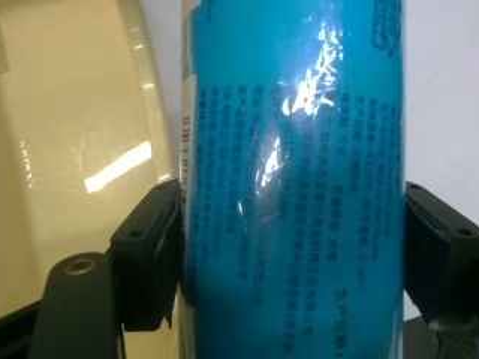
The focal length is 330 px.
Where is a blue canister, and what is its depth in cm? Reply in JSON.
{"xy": [295, 180], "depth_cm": 6.6}
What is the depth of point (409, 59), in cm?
35.9
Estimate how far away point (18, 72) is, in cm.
30.2
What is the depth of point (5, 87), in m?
0.30
